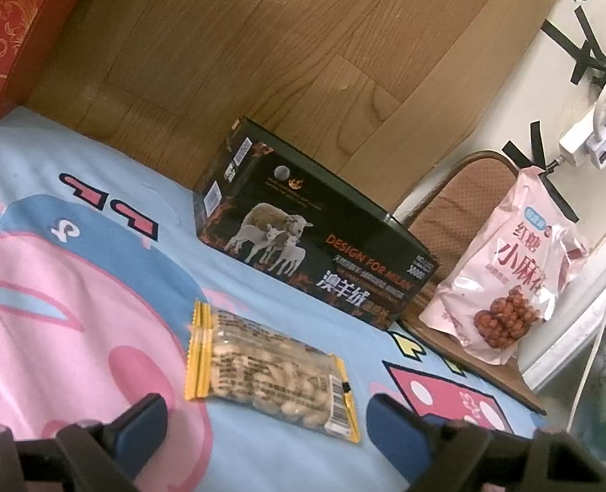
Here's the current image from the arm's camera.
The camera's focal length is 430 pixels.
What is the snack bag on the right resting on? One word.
Chair
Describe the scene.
A clear packet with yellow ends and a black box printed with sheep lie on a blue cloth with pink cartoon designs. A pink snack bag stands on a brown chair to the right, and a wooden panel fills the background. Dark gripper fingers show along the bottom edge.
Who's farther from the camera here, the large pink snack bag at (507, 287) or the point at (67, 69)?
The large pink snack bag at (507, 287)
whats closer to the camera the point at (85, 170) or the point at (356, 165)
The point at (85, 170)
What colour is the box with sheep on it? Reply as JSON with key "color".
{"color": "black"}
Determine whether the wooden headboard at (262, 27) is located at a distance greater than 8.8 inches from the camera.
Yes
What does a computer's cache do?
It keeps frequently used data close at hand so it can be accessed faster.
